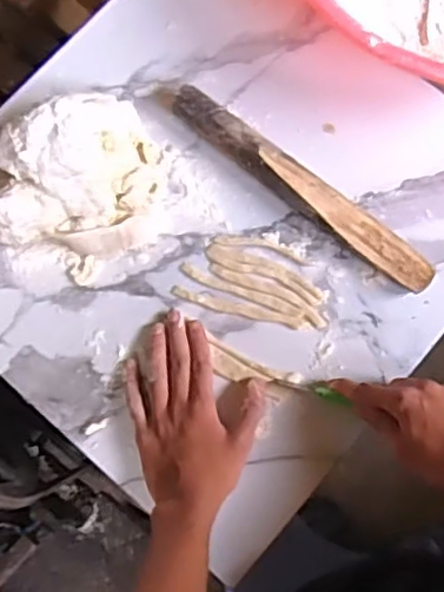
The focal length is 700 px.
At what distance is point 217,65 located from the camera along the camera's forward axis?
0.73m

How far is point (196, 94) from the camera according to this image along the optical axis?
69.1cm

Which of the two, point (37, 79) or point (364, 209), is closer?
point (364, 209)

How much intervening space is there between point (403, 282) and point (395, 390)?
0.12 m

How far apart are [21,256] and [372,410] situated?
370 mm

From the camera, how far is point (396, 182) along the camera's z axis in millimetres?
675

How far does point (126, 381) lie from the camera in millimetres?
661

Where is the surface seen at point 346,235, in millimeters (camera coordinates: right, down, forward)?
(118, -57, 640)

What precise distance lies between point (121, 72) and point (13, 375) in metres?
0.32

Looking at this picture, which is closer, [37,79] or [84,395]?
[84,395]

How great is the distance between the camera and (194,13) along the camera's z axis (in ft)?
2.44

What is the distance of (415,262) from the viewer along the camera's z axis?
63.0 centimetres

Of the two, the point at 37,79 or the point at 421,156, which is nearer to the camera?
the point at 421,156

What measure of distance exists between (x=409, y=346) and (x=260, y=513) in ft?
0.66

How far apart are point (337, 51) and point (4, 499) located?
1.739 feet

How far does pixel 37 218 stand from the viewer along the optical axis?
68.1 cm

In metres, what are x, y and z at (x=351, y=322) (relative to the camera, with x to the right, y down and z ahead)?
(0.124, 0.025, 0.647)

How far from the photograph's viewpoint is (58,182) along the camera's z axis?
2.183 feet

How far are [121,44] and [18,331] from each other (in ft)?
1.03

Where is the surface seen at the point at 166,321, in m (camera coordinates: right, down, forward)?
(-0.049, 0.024, 0.670)

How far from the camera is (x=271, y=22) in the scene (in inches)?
28.63
